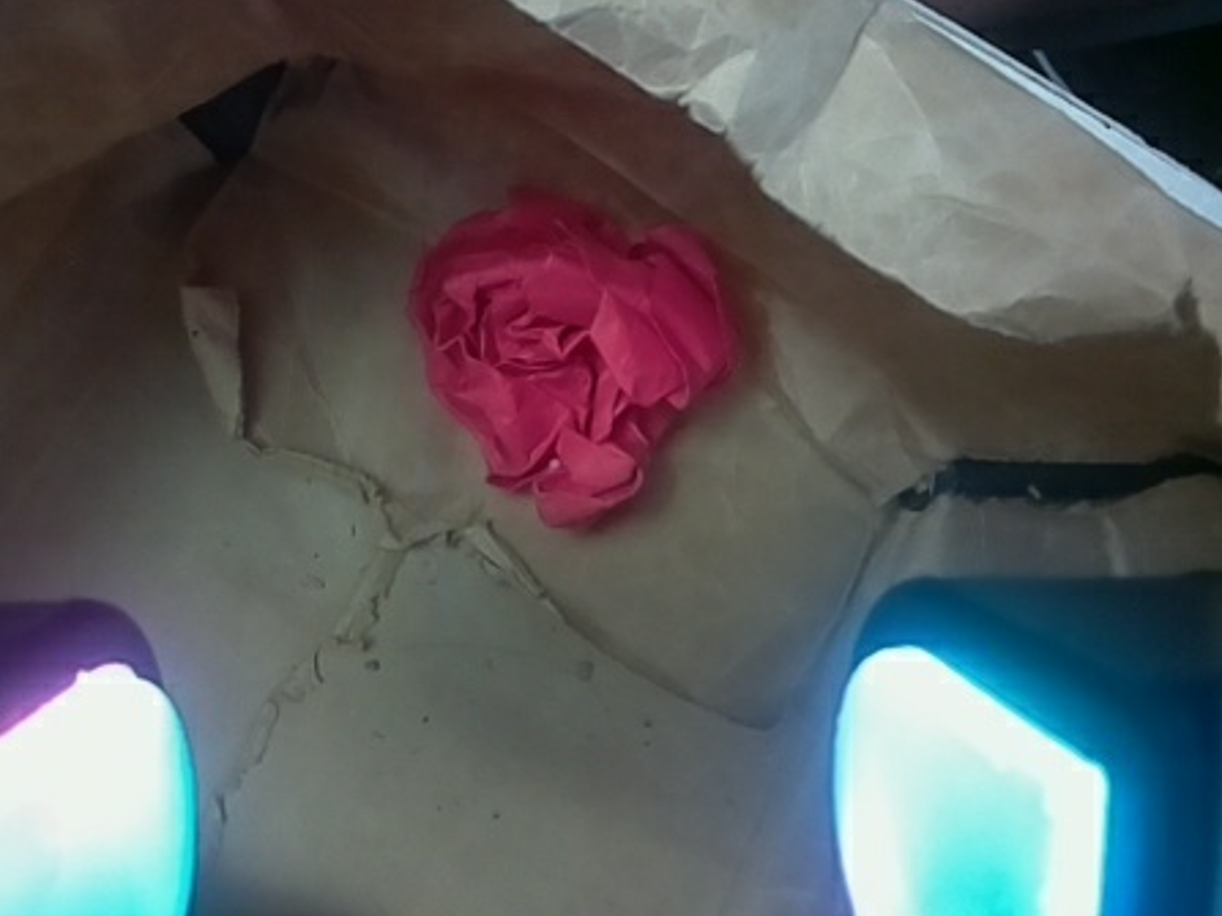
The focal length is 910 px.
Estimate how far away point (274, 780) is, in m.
0.175
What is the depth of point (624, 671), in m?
0.184
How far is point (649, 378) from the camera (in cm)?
14.9
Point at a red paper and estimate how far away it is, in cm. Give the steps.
Pixel: (575, 403)
Edges: (456, 417), (707, 255)
Span in the image = √((707 - 456)² + (417 - 255)²) = 299 px
Physical span ≈ 5.9 cm
Depth = focal length · physical span / span in the image = 910 · 5.9 / 299 = 18.0 cm
